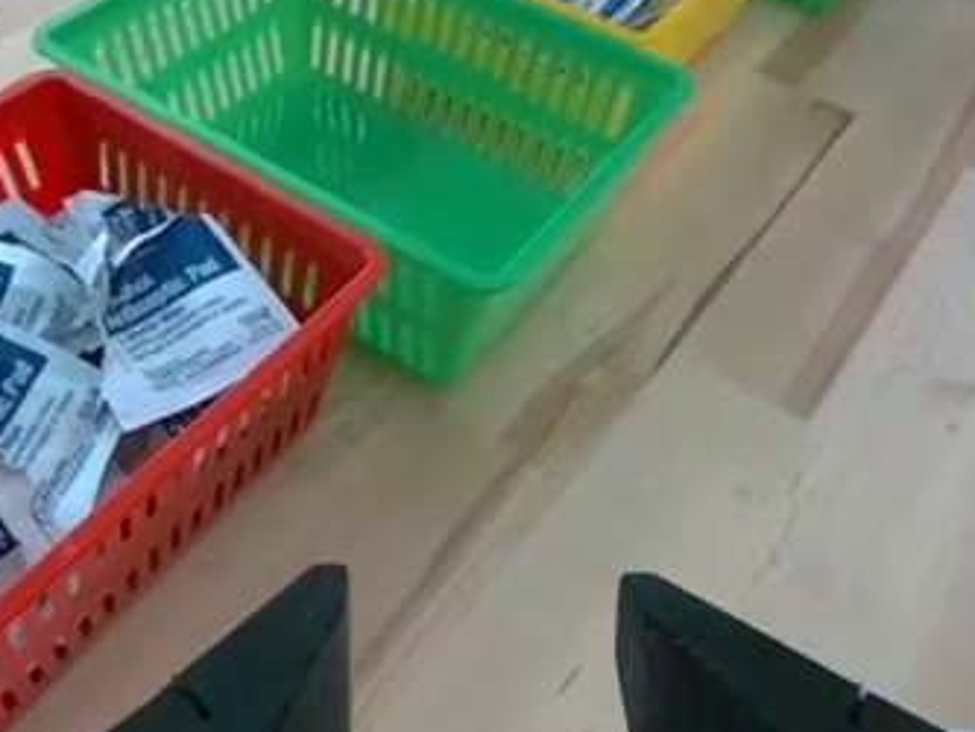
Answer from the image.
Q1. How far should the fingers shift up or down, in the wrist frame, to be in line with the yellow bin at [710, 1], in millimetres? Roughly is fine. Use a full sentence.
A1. In the tool frame, the up-or-down offset from the tool line to the yellow bin at [710, 1] is 87 millimetres up.

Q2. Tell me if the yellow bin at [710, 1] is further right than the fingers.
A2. Yes.

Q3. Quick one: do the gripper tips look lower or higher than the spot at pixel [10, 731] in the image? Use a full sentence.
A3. The gripper tips are higher in the image.

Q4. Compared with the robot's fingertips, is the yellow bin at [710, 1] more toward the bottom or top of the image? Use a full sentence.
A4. The yellow bin at [710, 1] is nearer the top of the image than the robot's fingertips.

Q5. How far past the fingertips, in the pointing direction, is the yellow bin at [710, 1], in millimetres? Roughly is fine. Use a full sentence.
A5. The remaining forward travel before the fingers are even with the yellow bin at [710, 1] is 249 millimetres.

